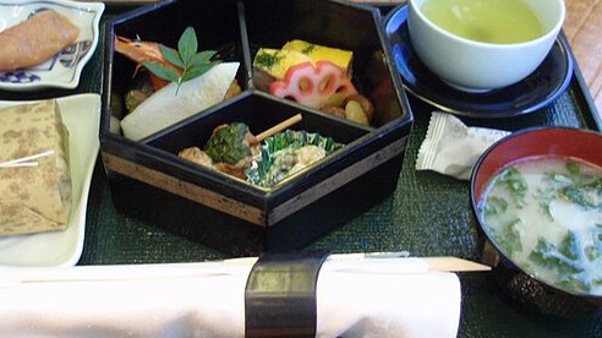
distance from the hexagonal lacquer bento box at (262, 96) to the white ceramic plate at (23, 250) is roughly 5 inches
